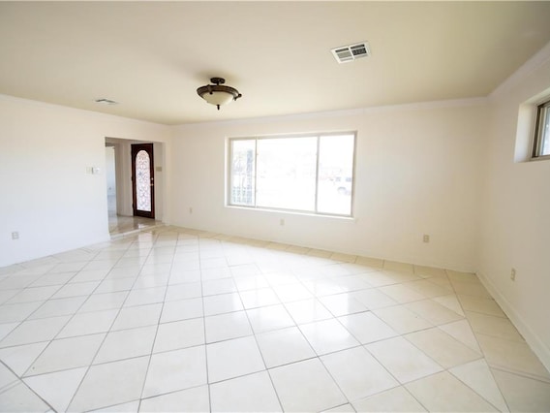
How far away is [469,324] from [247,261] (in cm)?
274

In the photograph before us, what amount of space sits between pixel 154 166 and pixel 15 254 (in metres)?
3.32

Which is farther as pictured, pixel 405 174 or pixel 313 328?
pixel 405 174

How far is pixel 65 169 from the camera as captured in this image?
4281 millimetres

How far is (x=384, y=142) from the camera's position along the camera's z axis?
396 centimetres

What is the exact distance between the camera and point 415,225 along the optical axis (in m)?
3.86

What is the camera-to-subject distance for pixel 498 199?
2.96 meters

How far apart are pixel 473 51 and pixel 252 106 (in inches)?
108

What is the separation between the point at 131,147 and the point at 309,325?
686 centimetres

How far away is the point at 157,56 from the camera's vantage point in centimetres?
234

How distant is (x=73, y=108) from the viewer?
14.0 feet

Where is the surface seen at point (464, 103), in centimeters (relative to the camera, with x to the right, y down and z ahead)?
(254, -138, 344)

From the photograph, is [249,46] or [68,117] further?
[68,117]

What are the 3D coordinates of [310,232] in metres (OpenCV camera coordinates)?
(0.65, 0.47, 4.70)

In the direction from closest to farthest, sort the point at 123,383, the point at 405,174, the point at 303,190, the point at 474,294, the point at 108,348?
1. the point at 123,383
2. the point at 108,348
3. the point at 474,294
4. the point at 405,174
5. the point at 303,190

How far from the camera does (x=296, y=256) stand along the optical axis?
4.22 meters

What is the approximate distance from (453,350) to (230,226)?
14.1ft

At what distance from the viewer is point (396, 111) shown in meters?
3.84

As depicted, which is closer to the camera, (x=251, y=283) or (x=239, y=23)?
(x=239, y=23)

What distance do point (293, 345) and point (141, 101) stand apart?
382 cm

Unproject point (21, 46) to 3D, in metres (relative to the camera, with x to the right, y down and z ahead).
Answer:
(-2.11, -1.34, 2.19)

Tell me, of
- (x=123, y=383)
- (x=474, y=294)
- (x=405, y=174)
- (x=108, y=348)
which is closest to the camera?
(x=123, y=383)

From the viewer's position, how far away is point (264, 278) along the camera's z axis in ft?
10.9
